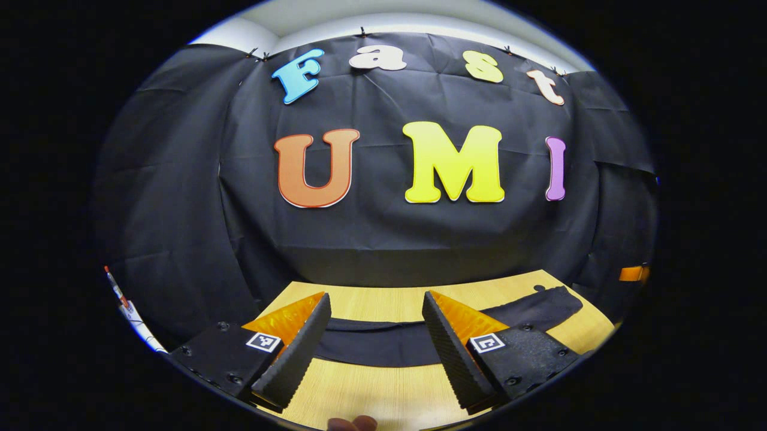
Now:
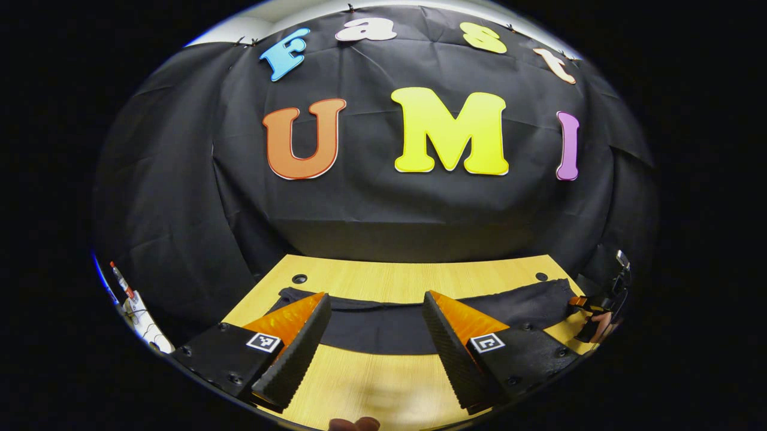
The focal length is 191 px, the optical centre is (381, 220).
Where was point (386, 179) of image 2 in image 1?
[396, 209]
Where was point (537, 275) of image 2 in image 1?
[535, 287]
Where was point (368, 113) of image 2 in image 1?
[381, 145]
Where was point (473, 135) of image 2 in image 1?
[474, 167]
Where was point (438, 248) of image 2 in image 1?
[443, 271]
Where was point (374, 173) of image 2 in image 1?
[385, 204]
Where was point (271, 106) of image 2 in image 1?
[284, 130]
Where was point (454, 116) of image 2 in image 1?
[458, 149]
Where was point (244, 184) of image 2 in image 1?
[251, 208]
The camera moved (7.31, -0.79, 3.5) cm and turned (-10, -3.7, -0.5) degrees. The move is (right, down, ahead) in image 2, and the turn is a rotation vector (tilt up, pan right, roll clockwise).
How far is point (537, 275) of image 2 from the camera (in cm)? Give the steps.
Same point in image 1: (535, 287)
Lens distortion: too large to triangulate
Estimated depth ≈ 47.9 cm
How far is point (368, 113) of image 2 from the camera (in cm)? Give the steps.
Same point in image 1: (381, 145)
Lens distortion: too large to triangulate
Estimated depth ≈ 47.5 cm
